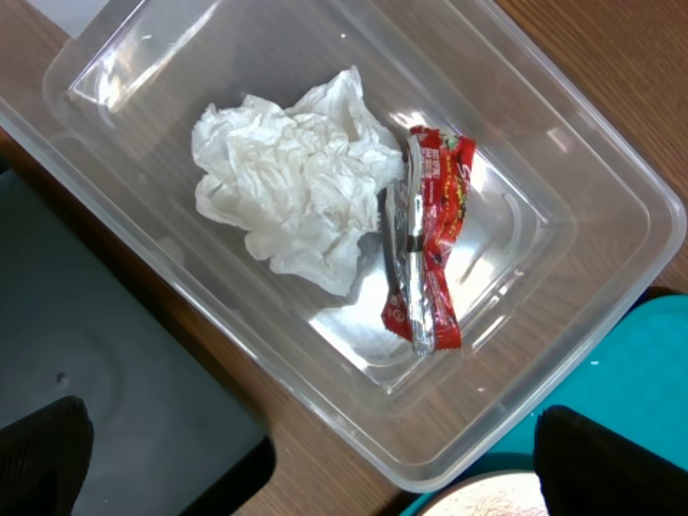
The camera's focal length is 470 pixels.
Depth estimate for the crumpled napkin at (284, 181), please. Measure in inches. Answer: 10.3 inches
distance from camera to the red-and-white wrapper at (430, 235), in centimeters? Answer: 28.4 centimeters
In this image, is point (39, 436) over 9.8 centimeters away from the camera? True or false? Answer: False
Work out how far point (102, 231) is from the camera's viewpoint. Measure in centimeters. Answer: 30.2 centimeters
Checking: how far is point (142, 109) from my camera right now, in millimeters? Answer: 295 millimeters
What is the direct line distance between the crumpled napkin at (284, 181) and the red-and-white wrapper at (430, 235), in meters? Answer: 0.093 meters
